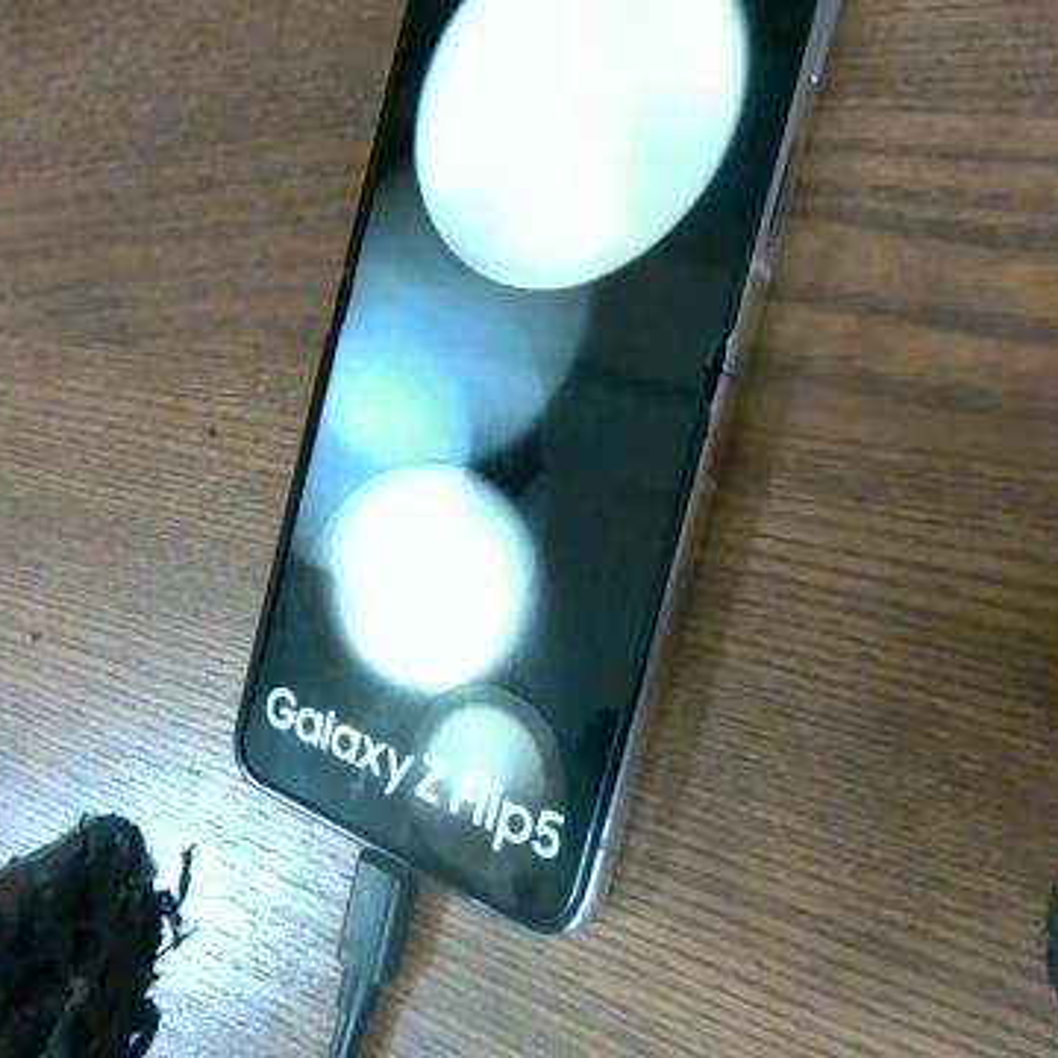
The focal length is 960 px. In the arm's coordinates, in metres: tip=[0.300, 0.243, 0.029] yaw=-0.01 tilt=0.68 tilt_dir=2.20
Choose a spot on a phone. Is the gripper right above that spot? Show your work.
Phone: pixel (598, 119)
Where the gripper would land: (743, 808)
Offset right in the picture ≈ -0.019 m
Offset up in the picture ≈ 0.099 m
Picture right, in the arm's axes = (cos(yaw), sin(yaw)) = (cos(-0.01), sin(-0.01)) = (1.000, -0.010)
Picture up, in the arm's axes = (-sin(yaw), cos(yaw)) = (0.010, 1.000)
Move = offset right × picture right + offset up × picture up = -0.019 × (1.000, -0.010) + 0.099 × (0.010, 1.000) = (-0.018, 0.099) m
Goal = tip + move = (0.300, 0.243) + (-0.018, 0.099) = (0.282, 0.342) m
Distance to move = √((-0.018)² + 0.099²) = 0.101 m
Lined up (within 0.02 m)? 0.101 ≥ 0.02, so no
